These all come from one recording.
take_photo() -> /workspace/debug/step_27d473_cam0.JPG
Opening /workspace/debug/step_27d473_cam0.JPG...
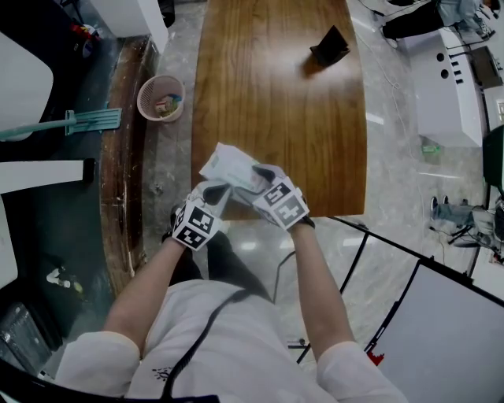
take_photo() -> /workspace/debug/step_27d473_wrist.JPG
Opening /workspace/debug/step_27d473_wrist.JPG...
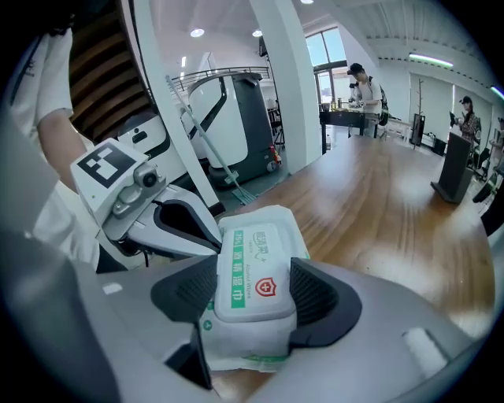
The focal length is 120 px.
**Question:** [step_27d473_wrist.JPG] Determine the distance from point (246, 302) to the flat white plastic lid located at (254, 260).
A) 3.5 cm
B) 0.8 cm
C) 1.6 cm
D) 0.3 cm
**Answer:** A

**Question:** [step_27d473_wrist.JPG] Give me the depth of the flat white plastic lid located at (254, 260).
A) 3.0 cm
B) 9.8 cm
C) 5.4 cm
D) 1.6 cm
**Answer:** B

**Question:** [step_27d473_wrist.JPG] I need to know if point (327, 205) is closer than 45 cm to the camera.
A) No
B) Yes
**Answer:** B

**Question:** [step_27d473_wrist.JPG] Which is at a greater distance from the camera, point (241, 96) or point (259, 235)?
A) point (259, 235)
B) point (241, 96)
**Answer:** B

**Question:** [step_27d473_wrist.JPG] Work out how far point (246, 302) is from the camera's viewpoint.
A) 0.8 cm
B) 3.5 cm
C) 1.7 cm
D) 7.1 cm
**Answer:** D

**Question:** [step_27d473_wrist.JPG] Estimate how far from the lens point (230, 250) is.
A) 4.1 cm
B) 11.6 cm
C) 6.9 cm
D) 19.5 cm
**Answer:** B

